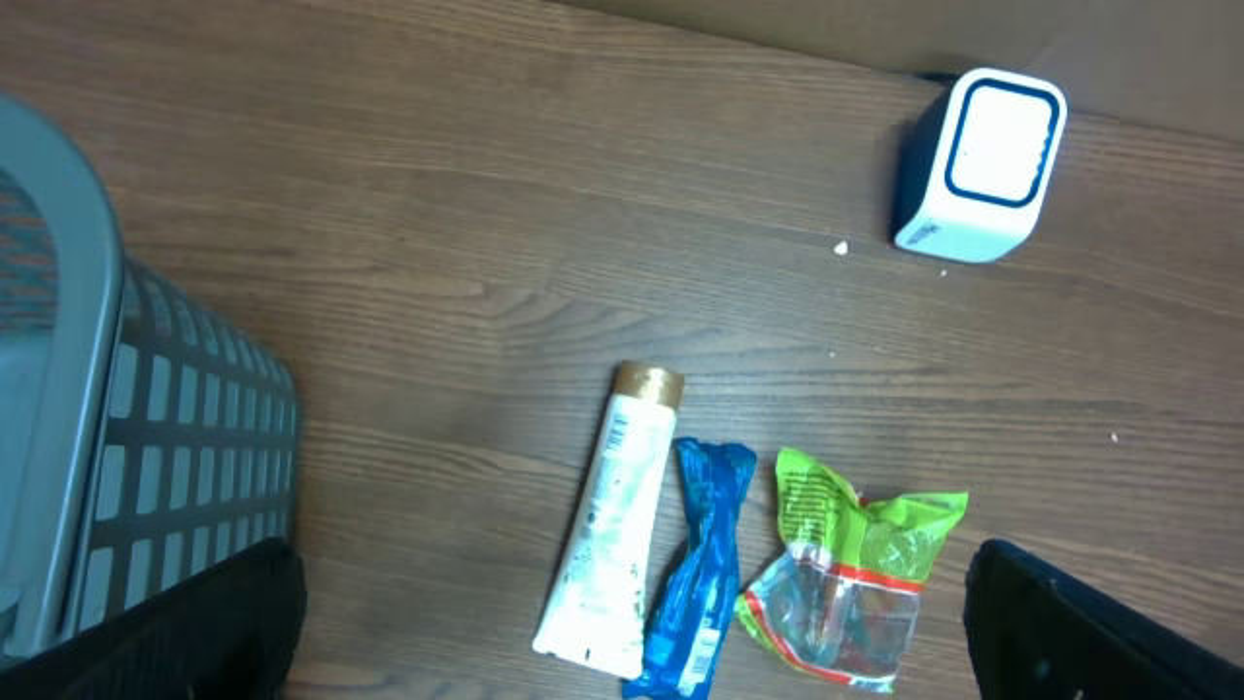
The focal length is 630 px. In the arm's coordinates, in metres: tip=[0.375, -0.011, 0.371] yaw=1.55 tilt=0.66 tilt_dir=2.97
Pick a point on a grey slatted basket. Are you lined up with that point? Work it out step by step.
Grey slatted basket: pixel (148, 401)
Where the gripper would land if lowered straight down: (563, 494)
Offset right in the image ≈ -0.168 m
Offset up in the image ≈ 0.041 m
Image right, in the arm's axes = (cos(yaw), sin(yaw)) = (cos(1.55), sin(1.55)) = (0.021, 1.000)
Image up, in the arm's axes = (-sin(yaw), cos(yaw)) = (-1.000, 0.021)
Move = offset right × image right + offset up × image up = -0.168 × (0.021, 1.000) + 0.041 × (-1.000, 0.021) = (-0.045, -0.167) m
New position = tip + move = (0.375, -0.011) + (-0.045, -0.167) = (0.330, -0.178) m
Distance to move = √((-0.045)² + (-0.167)²) = 0.173 m
Lined up (within 0.02 m)? 0.173 ≥ 0.02, so no
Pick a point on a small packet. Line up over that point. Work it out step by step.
Small packet: pixel (827, 609)
Where the gripper would land if lowered straight down: (563, 494)
Offset right in the image ≈ 0.177 m
Offset up in the image ≈ -0.073 m
Image right, in the arm's axes = (cos(yaw), sin(yaw)) = (cos(1.55), sin(1.55)) = (0.021, 1.000)
Image up, in the arm's axes = (-sin(yaw), cos(yaw)) = (-1.000, 0.021)
Move = offset right × image right + offset up × image up = 0.177 × (0.021, 1.000) + (-0.073) × (-1.000, 0.021) = (0.077, 0.175) m
New position = tip + move = (0.375, -0.011) + (0.077, 0.175) = (0.452, 0.164) m
Distance to move = √(0.077² + 0.175²) = 0.191 m
Already lined up (within 0.02 m)? 0.191 ≥ 0.02, so no
